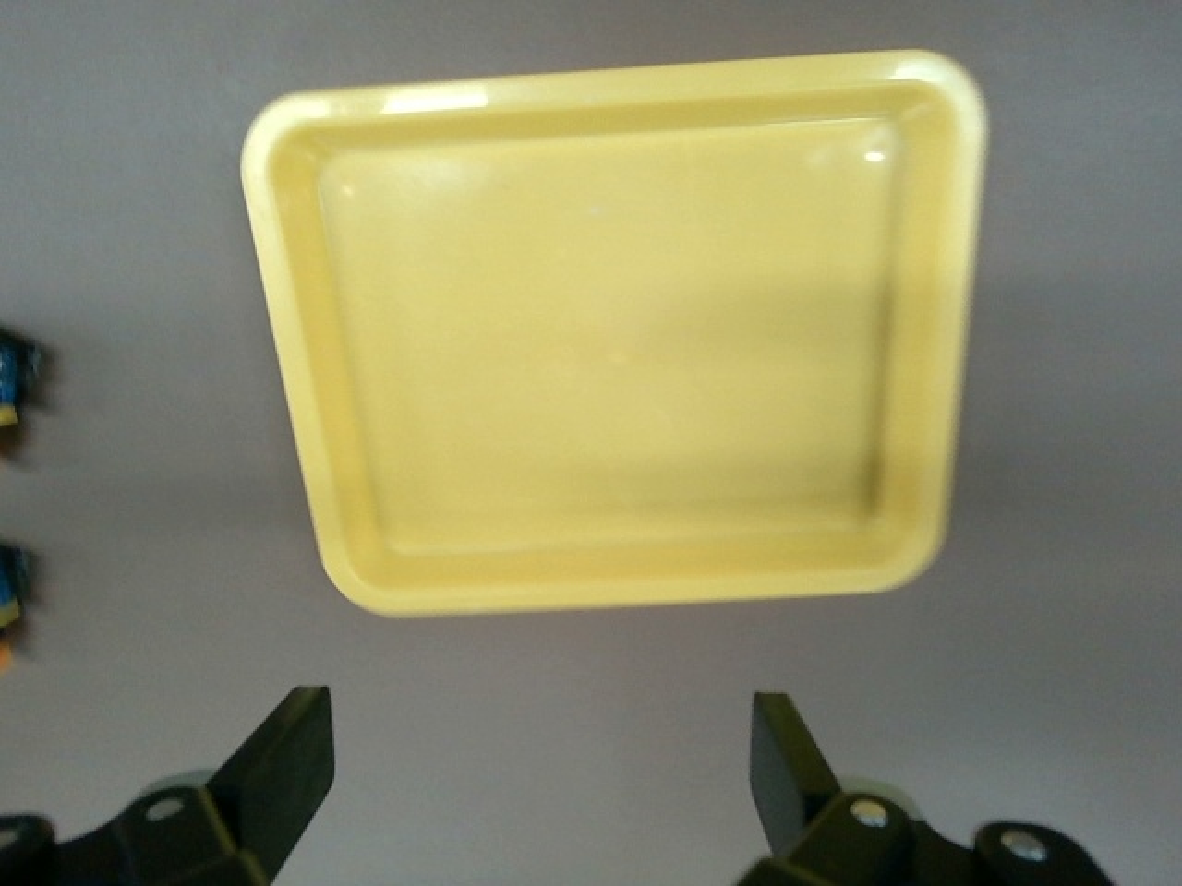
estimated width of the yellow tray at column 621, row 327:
33.4 centimetres
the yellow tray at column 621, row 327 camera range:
37.2 centimetres
